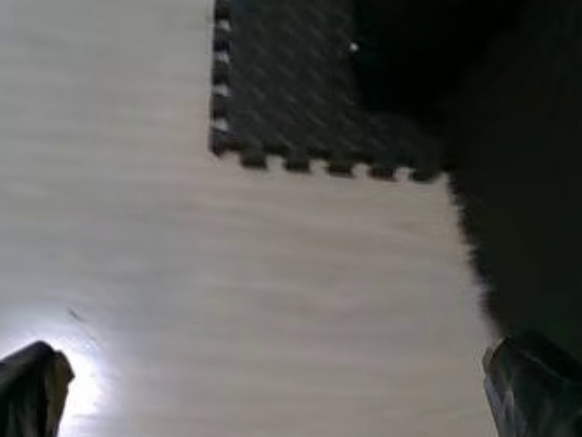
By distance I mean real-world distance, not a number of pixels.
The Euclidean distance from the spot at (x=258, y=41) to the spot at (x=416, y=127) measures 0.24 metres.
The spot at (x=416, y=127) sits 0.97 metres from the camera.
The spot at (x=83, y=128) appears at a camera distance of 0.87 metres.
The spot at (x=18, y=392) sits 0.08 metres from the camera.
